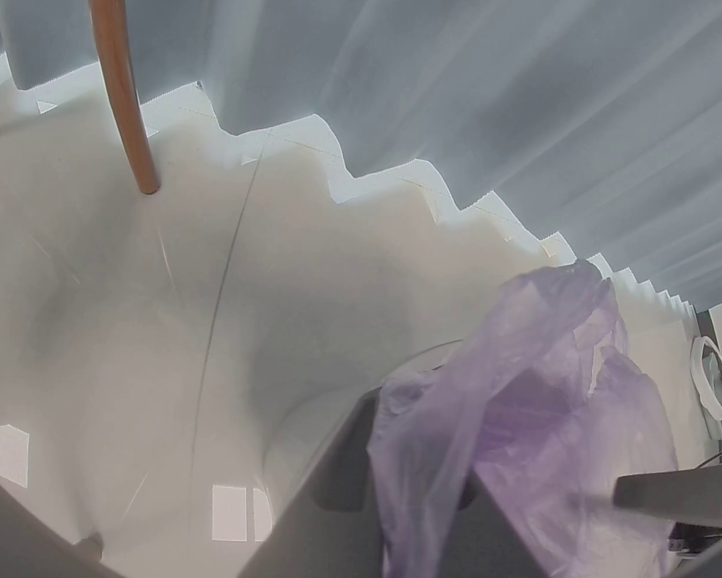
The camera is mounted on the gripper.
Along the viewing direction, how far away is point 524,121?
355 millimetres

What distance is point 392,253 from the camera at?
473 millimetres

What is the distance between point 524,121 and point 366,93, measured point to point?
234 millimetres

